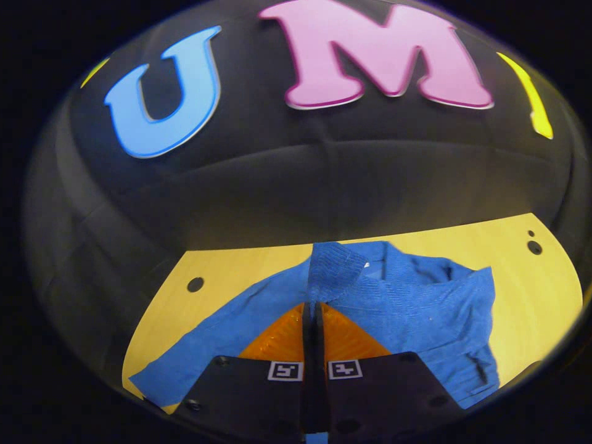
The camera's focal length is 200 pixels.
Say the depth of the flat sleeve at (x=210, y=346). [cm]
Depth: 27 centimetres.
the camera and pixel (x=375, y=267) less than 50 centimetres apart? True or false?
True.
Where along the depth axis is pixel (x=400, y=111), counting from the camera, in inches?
9 inches, roughly.
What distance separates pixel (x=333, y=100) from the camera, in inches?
About 10 inches.
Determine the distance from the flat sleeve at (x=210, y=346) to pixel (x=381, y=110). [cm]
Roughly 54 centimetres in a straight line.
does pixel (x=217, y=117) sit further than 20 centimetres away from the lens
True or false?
True.
